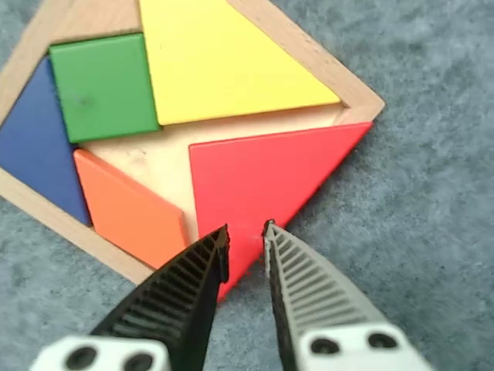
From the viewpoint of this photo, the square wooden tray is 127 mm away.
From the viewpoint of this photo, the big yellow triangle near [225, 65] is 125 mm away.
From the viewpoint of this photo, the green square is 127 mm away.
